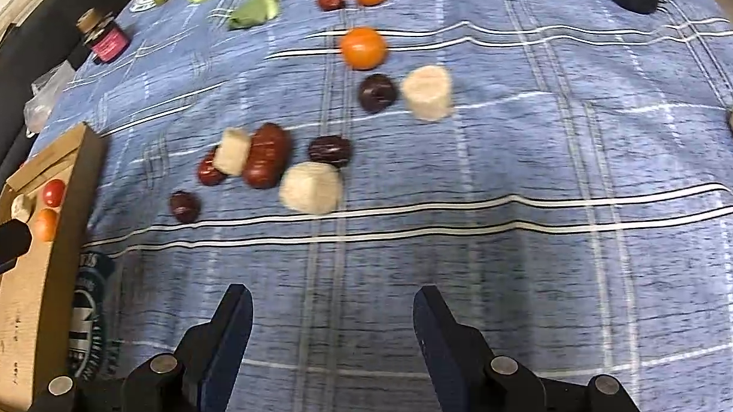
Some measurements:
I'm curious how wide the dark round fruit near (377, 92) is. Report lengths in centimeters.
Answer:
I'd say 2.5 cm.
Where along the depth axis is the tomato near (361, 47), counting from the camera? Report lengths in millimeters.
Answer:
Somewhere near 245 mm.
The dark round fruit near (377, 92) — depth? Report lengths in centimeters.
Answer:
Depth: 22.6 cm.
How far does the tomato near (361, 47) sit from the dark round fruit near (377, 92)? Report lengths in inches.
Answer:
It comes to 1.8 in.
